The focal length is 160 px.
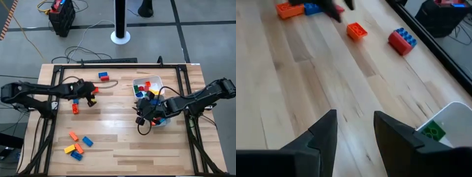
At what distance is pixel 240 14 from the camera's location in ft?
1.24

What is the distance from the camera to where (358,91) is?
33.5 centimetres

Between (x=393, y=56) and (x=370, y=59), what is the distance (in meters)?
0.07

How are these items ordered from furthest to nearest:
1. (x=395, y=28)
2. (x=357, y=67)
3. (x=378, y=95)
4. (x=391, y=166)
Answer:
(x=395, y=28)
(x=357, y=67)
(x=378, y=95)
(x=391, y=166)

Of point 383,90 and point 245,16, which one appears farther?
point 245,16

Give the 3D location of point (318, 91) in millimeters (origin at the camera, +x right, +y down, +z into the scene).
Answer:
(-70, 5, 315)

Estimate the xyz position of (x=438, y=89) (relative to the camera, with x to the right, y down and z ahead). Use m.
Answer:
(0.198, 0.003, 0.388)

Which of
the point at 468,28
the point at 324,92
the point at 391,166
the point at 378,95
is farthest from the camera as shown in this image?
the point at 468,28

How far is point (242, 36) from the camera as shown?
343mm

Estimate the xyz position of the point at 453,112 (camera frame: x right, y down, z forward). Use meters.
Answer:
(0.168, 0.040, 0.282)

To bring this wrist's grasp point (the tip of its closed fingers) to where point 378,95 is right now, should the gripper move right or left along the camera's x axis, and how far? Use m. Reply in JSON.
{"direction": "right", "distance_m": 0.049}

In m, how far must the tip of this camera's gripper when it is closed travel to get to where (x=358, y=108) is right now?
0.21

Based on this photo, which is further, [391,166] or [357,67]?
[357,67]

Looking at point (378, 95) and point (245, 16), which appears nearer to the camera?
point (378, 95)

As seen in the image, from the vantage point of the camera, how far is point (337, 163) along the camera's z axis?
0.25 m

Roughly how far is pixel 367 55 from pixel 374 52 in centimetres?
2.5

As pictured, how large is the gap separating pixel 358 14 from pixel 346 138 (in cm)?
37.2

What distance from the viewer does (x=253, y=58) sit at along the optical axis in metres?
0.32

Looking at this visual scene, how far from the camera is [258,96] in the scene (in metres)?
0.28

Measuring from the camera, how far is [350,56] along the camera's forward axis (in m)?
0.38

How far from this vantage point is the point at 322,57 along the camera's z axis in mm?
362

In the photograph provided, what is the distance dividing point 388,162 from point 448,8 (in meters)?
2.00

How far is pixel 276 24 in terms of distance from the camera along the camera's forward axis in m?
0.39

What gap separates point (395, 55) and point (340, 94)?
0.621 feet

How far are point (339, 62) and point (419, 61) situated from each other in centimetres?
21.1

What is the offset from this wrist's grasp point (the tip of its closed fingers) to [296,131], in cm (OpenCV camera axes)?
(-10.0, 5.4, 15.6)

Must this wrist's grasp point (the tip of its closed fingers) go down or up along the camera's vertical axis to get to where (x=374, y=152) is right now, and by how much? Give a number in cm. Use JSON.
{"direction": "down", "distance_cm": 9.1}
